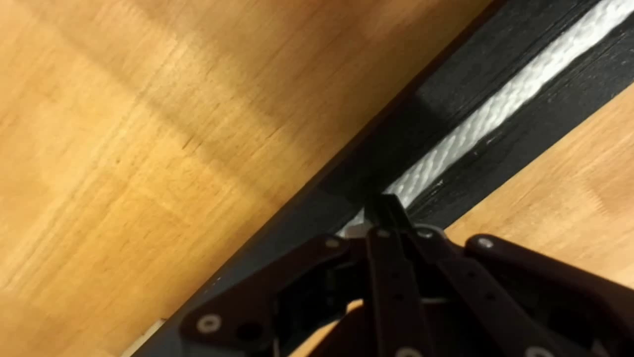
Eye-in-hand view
* **camera range to the point at 492,25:** 149 millimeters
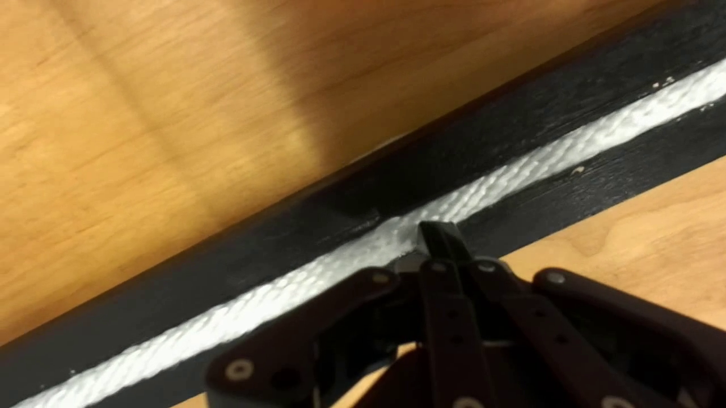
* **camera range to the point at 534,232:** 185 millimeters
